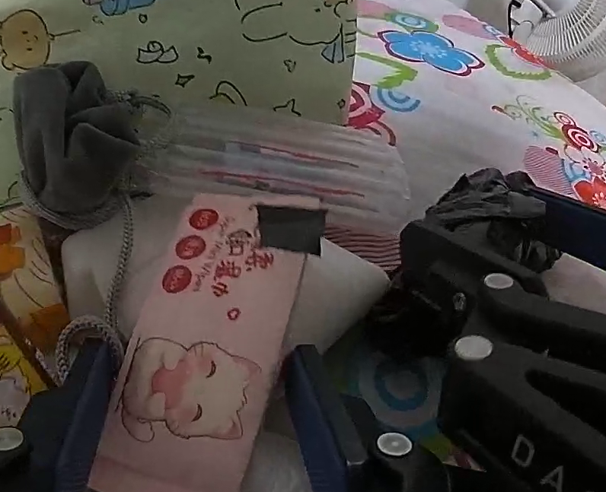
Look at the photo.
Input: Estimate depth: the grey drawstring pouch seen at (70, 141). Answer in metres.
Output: About 0.123 metres from the camera.
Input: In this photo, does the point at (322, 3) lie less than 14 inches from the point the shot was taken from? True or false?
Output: true
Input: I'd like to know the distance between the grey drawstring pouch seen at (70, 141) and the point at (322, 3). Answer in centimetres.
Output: ~11.3 centimetres
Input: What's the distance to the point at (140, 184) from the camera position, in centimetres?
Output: 14.8 centimetres, roughly.
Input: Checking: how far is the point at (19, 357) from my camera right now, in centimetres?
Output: That's 9.8 centimetres.
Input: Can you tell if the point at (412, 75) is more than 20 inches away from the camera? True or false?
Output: false
